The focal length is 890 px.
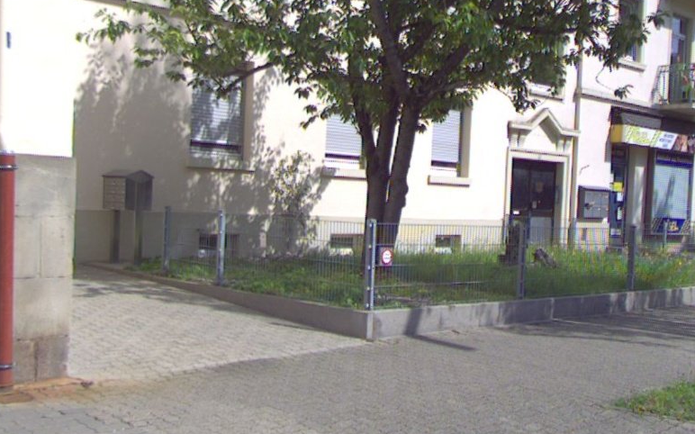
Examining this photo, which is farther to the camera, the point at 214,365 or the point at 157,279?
the point at 157,279

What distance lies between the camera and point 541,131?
20640mm

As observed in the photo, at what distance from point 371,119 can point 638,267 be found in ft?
16.1

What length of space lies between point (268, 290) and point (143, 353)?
265cm

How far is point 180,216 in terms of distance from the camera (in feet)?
46.2

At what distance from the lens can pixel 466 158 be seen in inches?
744

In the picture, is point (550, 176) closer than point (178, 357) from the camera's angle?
No

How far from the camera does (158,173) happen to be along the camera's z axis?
545 inches

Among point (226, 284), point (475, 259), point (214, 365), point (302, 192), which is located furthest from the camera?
point (302, 192)

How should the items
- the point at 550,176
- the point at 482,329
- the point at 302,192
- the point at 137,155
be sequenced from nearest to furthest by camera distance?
the point at 482,329, the point at 137,155, the point at 302,192, the point at 550,176

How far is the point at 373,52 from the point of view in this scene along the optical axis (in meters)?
10.6

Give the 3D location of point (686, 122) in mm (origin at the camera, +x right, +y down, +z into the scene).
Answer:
(9357, -2494, 24627)

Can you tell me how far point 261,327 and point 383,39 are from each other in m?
3.84

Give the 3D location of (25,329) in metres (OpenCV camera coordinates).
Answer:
(-2.23, 0.75, 6.19)

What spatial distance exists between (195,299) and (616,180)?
15863mm

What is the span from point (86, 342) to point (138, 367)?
2.79 ft

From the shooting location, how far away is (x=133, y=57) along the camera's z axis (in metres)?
13.4

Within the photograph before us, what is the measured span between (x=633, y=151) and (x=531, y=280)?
13505 millimetres

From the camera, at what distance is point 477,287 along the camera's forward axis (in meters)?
11.4

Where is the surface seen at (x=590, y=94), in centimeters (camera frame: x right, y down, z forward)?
(591, -286, 2174)

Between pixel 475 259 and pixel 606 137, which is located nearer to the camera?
pixel 475 259

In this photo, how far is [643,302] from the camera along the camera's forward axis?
12210mm

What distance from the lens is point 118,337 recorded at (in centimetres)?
797
